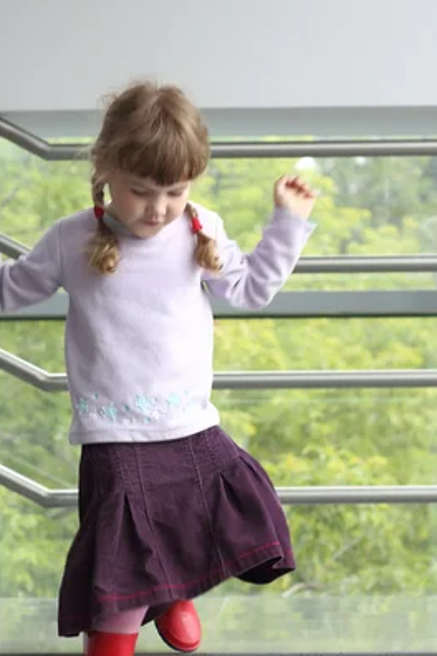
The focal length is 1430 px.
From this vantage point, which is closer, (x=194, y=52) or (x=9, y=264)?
(x=9, y=264)

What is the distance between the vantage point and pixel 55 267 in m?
2.00

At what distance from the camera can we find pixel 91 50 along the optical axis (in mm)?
2549

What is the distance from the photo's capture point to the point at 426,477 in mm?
3562

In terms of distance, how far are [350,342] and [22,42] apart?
4.34 ft

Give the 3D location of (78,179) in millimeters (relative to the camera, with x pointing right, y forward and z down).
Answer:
(-355, 3651, -376)

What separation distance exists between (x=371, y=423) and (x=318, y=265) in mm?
1253

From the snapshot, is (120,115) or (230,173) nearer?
(120,115)

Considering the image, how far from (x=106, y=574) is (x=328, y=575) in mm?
1746

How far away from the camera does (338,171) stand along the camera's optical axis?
3640 mm

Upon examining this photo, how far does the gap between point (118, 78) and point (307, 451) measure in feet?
4.29

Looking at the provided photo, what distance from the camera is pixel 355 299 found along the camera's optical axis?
3523 millimetres

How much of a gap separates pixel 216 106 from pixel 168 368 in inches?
28.3

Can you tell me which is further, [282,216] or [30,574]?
[30,574]

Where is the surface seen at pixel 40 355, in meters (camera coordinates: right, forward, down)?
(-0.44, 3.57, 0.07)

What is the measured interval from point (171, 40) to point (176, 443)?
0.88m

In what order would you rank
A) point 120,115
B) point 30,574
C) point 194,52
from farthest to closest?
point 30,574 > point 194,52 > point 120,115

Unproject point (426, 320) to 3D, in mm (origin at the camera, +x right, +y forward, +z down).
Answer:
(512, 3554, -18)

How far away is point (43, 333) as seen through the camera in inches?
141

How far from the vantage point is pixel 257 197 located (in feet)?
11.9

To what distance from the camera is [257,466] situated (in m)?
2.01

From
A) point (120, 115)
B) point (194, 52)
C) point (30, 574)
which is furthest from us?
point (30, 574)

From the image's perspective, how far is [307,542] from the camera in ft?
11.6
